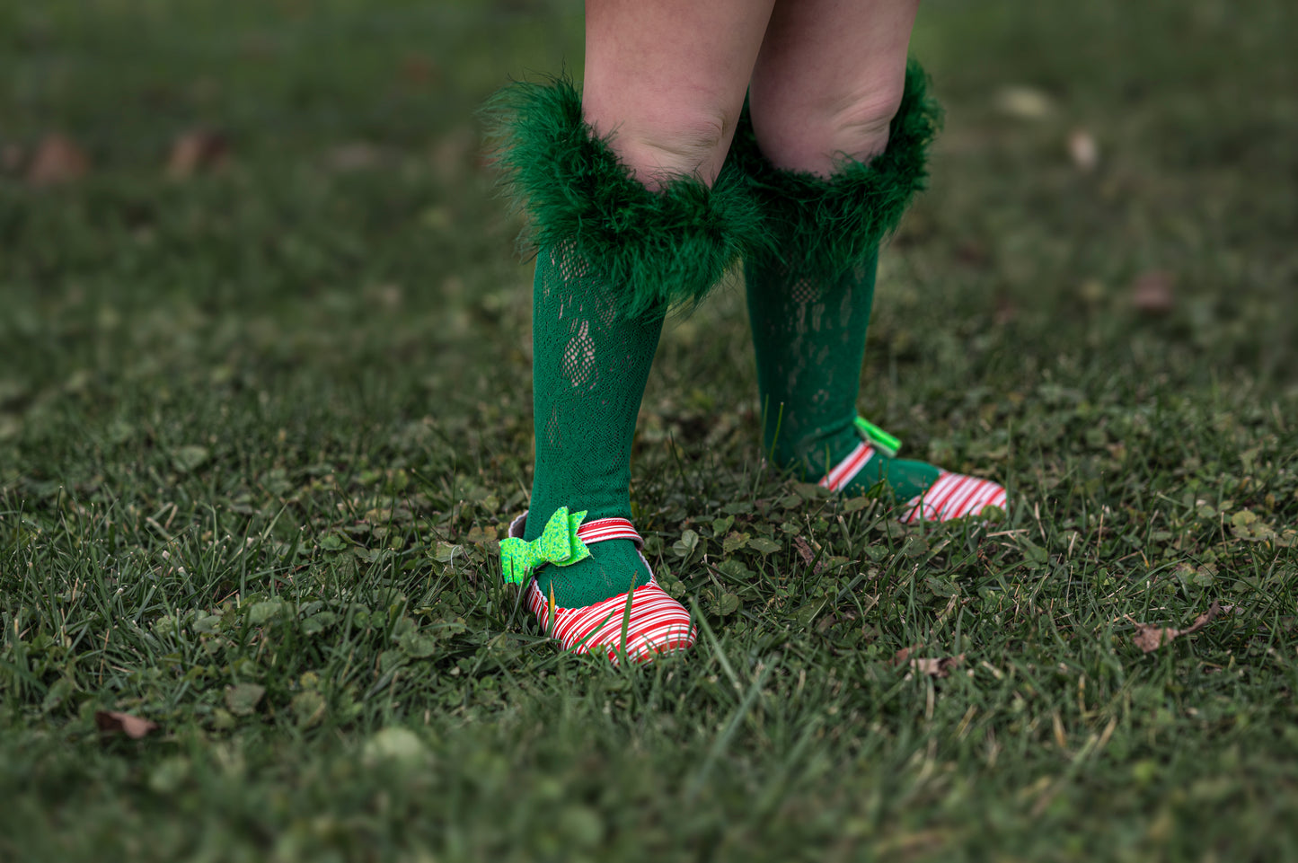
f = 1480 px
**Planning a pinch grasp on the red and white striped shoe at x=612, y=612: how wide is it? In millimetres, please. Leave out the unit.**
66

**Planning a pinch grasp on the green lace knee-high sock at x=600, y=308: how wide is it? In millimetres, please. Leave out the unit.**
86

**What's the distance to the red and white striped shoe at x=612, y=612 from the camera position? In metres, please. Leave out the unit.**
0.790

